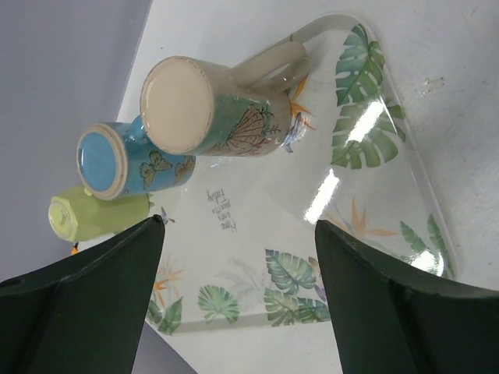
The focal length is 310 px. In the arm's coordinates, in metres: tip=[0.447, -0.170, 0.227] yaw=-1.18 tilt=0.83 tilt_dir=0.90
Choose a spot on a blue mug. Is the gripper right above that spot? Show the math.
Blue mug: at (120, 164)
Where the gripper would land: (336, 176)
Gap right in the image ≈ -0.188 m
Gap up in the image ≈ 0.013 m
Image right, in the arm's axes = (cos(yaw), sin(yaw)) = (cos(-1.18), sin(-1.18)) = (0.381, -0.925)
Image up, in the arm's axes = (-sin(yaw), cos(yaw)) = (0.925, 0.381)
Move = gap right · image right + gap up · image up = -0.188 · (0.381, -0.925) + 0.013 · (0.925, 0.381) = (-0.060, 0.179) m
Goal = tip + move = (0.447, -0.170) + (-0.060, 0.179) = (0.387, 0.009) m
Length of the move = √((-0.060)² + 0.179²) = 0.189 m
Lined up (within 0.02 m)? 0.189 ≥ 0.02, so no
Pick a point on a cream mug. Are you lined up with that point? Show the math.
Cream mug: at (203, 108)
Where the gripper would land: (336, 176)
Gap right in the image ≈ -0.065 m
Gap up in the image ≈ 0.062 m
Image right, in the arm's axes = (cos(yaw), sin(yaw)) = (cos(-1.18), sin(-1.18)) = (0.381, -0.925)
Image up, in the arm's axes = (-sin(yaw), cos(yaw)) = (0.925, 0.381)
Move = gap right · image right + gap up · image up = -0.065 · (0.381, -0.925) + 0.062 · (0.925, 0.381) = (0.033, 0.084) m
Goal = tip + move = (0.447, -0.170) + (0.033, 0.084) = (0.480, -0.086) m
Length of the move = √(0.033² + 0.084²) = 0.090 m
Lined up (within 0.02 m)? 0.090 ≥ 0.02, so no
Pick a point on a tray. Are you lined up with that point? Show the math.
Tray: at (238, 278)
Where the gripper would land: (336, 176)
Gap right in the image ≈ -0.121 m
Gap up in the image ≈ -0.148 m
Image right, in the arm's axes = (cos(yaw), sin(yaw)) = (cos(-1.18), sin(-1.18)) = (0.381, -0.925)
Image up, in the arm's axes = (-sin(yaw), cos(yaw)) = (0.925, 0.381)
Move = gap right · image right + gap up · image up = -0.121 · (0.381, -0.925) + (-0.148) · (0.925, 0.381) = (-0.183, 0.056) m
Goal = tip + move = (0.447, -0.170) + (-0.183, 0.056) = (0.264, -0.114) m
Length of the move = √((-0.183)² + 0.056²) = 0.191 m
Lined up (within 0.02 m)? 0.191 ≥ 0.02, so no
